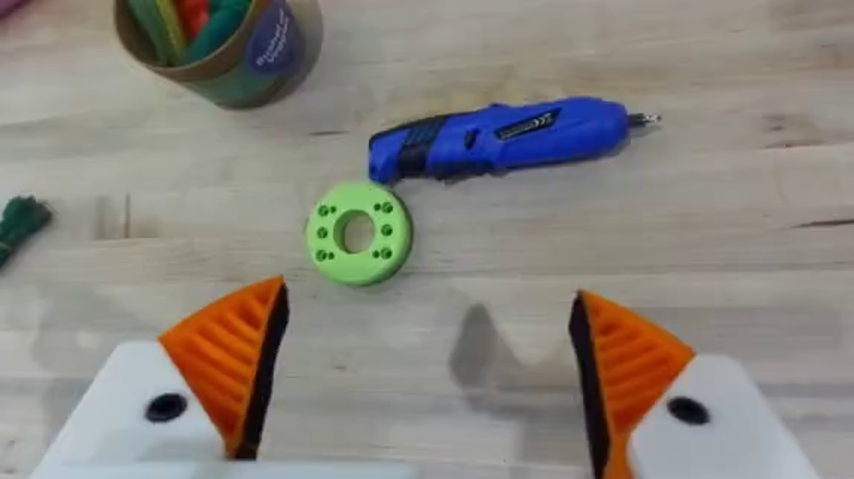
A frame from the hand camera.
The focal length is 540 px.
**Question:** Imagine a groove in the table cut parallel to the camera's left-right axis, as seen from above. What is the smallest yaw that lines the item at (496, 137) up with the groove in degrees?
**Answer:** 3

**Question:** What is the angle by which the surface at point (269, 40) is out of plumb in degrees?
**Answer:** 5

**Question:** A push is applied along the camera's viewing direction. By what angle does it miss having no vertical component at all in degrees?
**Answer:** 73

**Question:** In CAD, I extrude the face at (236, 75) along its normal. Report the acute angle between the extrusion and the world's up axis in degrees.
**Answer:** 84

